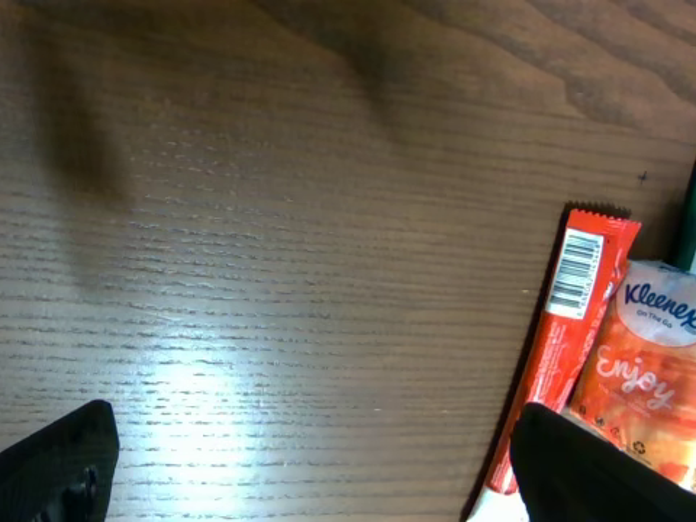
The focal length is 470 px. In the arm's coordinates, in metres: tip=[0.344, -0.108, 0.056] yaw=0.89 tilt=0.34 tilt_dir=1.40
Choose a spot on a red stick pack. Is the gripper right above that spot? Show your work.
Red stick pack: pixel (569, 334)
Spot straight below the gripper: (249, 307)
Error right in the image ≈ 0.124 m
Error up in the image ≈ -0.021 m
Image right, in the arm's axes = (cos(yaw), sin(yaw)) = (cos(0.89), sin(0.89)) = (0.629, 0.777)
Image up, in the arm's axes = (-sin(yaw), cos(yaw)) = (-0.777, 0.629)
Move = error right × image right + error up × image up = 0.124 × (0.629, 0.777) + (-0.021) × (-0.777, 0.629) = (0.094, 0.083) m
Goal = tip + move = (0.344, -0.108) + (0.094, 0.083) = (0.438, -0.025) m
Length of the move = √(0.094² + 0.083²) = 0.125 m
Lined up (within 0.02 m)? 0.125 ≥ 0.02, so no
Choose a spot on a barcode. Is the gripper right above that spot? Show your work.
Barcode: pixel (582, 268)
Spot straight below the gripper: (249, 307)
Error right in the image ≈ 0.125 m
Error up in the image ≈ 0.006 m
Image right, in the arm's axes = (cos(yaw), sin(yaw)) = (cos(0.89), sin(0.89)) = (0.629, 0.777)
Image up, in the arm's axes = (-sin(yaw), cos(yaw)) = (-0.777, 0.629)
Move = error right × image right + error up × image up = 0.125 × (0.629, 0.777) + 0.006 × (-0.777, 0.629) = (0.074, 0.101) m
Goal = tip + move = (0.344, -0.108) + (0.074, 0.101) = (0.418, -0.007) m
Length of the move = √(0.074² + 0.101²) = 0.125 m
Lined up (within 0.02 m)? 0.125 ≥ 0.02, so no
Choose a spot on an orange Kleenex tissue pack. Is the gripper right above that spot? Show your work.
Orange Kleenex tissue pack: pixel (656, 364)
Spot straight below the gripper: (249, 307)
Error right in the image ≈ 0.143 m
Error up in the image ≈ -0.024 m
Image right, in the arm's axes = (cos(yaw), sin(yaw)) = (cos(0.89), sin(0.89)) = (0.629, 0.777)
Image up, in the arm's axes = (-sin(yaw), cos(yaw)) = (-0.777, 0.629)
Move = error right × image right + error up × image up = 0.143 × (0.629, 0.777) + (-0.024) × (-0.777, 0.629) = (0.109, 0.096) m
Goal = tip + move = (0.344, -0.108) + (0.109, 0.096) = (0.453, -0.012) m
Length of the move = √(0.109² + 0.096²) = 0.145 m
Lined up (within 0.02 m)? 0.145 ≥ 0.02, so no
